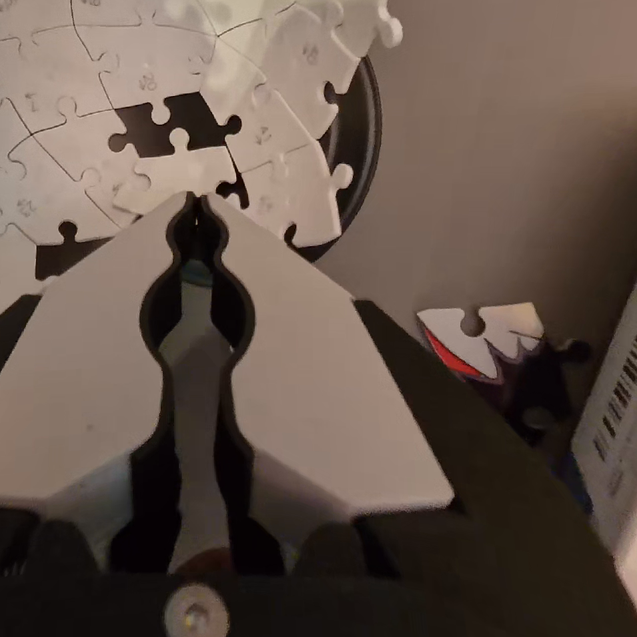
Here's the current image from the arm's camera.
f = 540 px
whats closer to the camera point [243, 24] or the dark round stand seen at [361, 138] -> The nearer one is point [243, 24].
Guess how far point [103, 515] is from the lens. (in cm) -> Around 6.9 centimetres.
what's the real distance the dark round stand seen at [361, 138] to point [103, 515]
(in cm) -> The distance is about 10.9 centimetres.
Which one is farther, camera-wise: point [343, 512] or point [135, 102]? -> It would be point [135, 102].
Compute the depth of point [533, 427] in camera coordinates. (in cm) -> Depth: 15.0 centimetres.
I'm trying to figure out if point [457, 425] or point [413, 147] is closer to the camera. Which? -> Point [457, 425] is in front.
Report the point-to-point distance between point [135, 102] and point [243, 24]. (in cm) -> roughly 3.4 centimetres
